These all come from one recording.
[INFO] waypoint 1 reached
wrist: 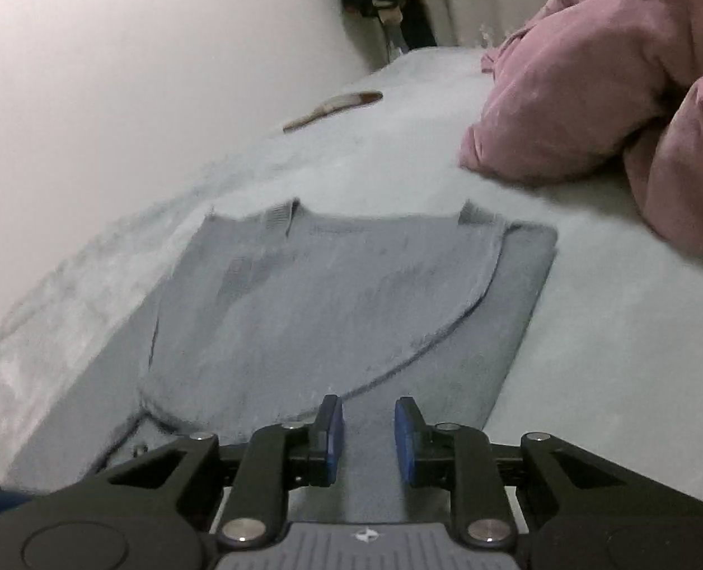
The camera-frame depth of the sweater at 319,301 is 0.240 m.
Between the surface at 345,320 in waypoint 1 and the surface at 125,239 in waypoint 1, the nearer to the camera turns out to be the surface at 345,320 in waypoint 1.
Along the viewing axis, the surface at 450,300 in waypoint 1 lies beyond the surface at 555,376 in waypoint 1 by 0.045 m.
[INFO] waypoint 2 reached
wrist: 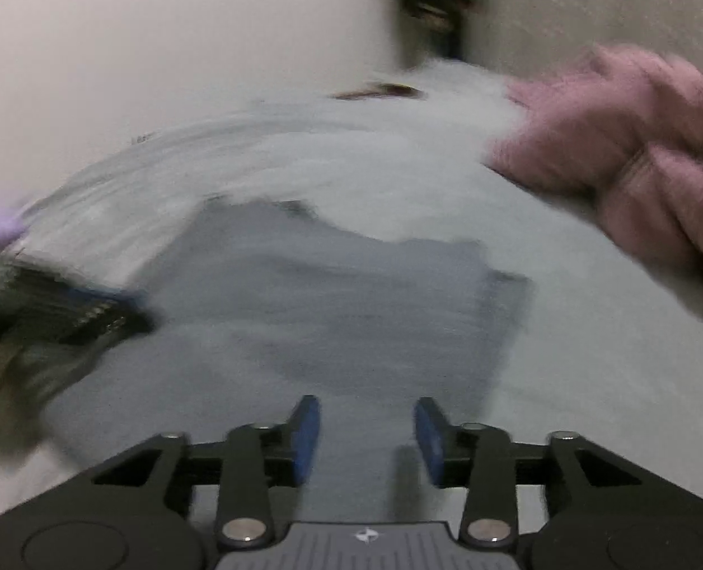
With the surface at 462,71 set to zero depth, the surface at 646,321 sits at -1.012 m.
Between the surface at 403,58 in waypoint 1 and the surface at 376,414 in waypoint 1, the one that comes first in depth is the surface at 376,414 in waypoint 1.
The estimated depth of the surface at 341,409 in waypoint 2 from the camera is 0.197 m.
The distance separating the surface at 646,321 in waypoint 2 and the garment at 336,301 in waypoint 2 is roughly 0.244 m.
